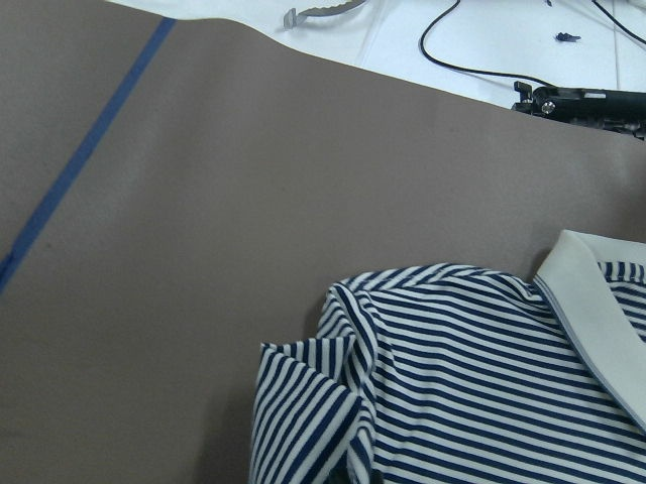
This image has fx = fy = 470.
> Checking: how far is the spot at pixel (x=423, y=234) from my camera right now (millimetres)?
280
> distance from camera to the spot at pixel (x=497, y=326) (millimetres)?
259
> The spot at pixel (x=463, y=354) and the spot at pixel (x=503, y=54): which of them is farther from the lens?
spot at pixel (x=503, y=54)
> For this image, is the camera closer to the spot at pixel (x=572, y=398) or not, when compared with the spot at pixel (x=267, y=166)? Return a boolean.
True
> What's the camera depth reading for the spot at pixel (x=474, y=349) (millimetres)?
251
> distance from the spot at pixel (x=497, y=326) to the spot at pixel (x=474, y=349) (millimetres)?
20
